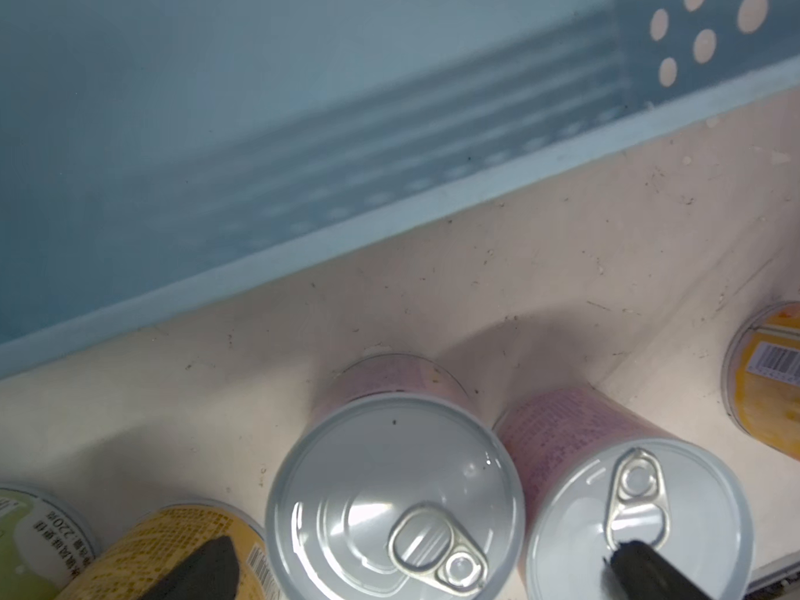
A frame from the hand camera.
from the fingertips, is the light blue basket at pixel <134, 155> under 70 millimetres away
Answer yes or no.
no
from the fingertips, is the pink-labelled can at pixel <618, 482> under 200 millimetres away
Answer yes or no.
yes
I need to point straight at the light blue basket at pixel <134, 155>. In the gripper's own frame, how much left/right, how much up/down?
left 110 millimetres and up 80 millimetres
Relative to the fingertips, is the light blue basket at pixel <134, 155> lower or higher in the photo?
higher
